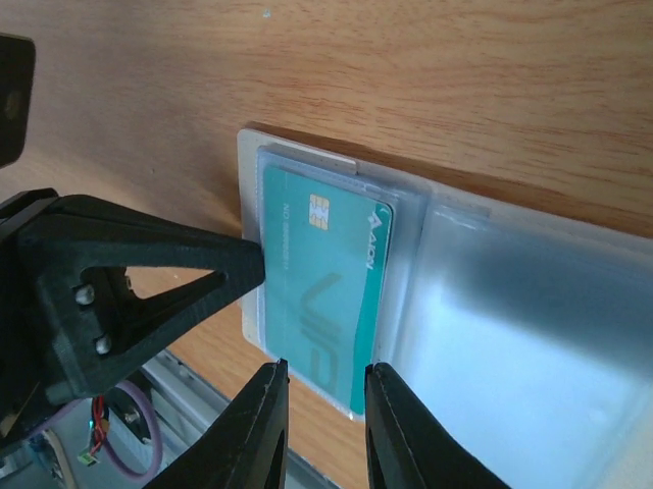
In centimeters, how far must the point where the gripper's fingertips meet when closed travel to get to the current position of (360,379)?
5.6

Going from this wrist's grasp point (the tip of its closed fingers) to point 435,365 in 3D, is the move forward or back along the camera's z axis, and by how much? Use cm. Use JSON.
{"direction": "forward", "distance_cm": 3.1}

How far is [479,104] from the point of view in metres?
0.102

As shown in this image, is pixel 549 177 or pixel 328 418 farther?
pixel 328 418

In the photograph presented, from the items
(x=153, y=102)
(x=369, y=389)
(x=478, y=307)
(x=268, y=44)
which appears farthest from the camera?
(x=153, y=102)

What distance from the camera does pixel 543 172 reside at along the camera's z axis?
9.8cm

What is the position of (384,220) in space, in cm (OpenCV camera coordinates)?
(1.9, -0.6, 12.3)

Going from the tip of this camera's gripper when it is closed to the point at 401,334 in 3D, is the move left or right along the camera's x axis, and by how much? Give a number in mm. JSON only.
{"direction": "right", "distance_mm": 25}

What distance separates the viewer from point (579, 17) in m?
0.085

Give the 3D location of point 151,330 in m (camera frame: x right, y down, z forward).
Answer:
(-0.065, 0.034, 0.151)

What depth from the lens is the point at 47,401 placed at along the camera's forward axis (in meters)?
0.139

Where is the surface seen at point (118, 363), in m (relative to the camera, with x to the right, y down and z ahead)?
(-0.074, 0.044, 0.145)

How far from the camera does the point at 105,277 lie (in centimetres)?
15.3

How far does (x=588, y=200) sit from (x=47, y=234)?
15.4 cm

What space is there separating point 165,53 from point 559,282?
0.584 ft

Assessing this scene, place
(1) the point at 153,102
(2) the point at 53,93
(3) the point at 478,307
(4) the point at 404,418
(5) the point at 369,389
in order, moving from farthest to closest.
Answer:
(2) the point at 53,93
(1) the point at 153,102
(3) the point at 478,307
(5) the point at 369,389
(4) the point at 404,418

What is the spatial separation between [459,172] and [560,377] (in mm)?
60

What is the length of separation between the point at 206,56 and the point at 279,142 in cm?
5.2

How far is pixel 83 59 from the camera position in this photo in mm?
227

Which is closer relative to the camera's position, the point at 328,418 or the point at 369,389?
the point at 369,389

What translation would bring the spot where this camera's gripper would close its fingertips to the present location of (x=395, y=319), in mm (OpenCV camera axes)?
(23, -8, 36)

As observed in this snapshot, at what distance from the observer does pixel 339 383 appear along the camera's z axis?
0.155 m

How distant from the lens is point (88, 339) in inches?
5.40

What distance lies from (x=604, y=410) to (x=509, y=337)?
0.027m

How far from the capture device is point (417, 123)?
0.374 feet

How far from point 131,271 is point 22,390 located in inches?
5.88
